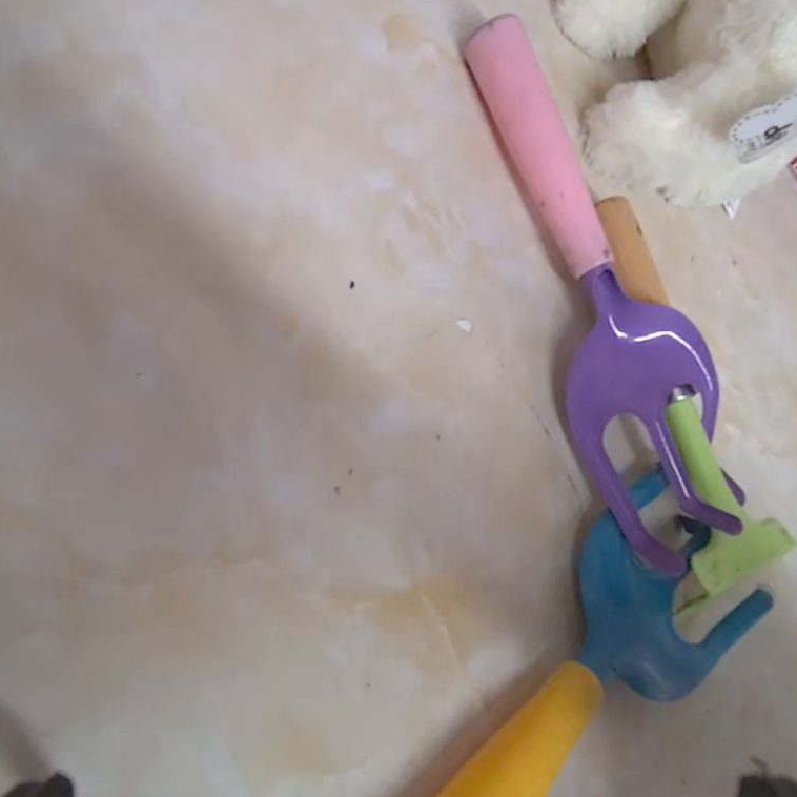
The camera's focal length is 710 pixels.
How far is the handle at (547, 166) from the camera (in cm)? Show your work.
Real size ≈ 10.0 cm
Edge pixels: (486, 24), (592, 269)
Size in pixels = √((592 − 486)² + (269 − 24)²) = 267 px
Distance = focal length × real size / size in pixels = 710 × 10.0 / 267 = 26.6 cm
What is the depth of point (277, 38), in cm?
23.6
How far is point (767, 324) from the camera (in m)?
0.422
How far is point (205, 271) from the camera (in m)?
0.201
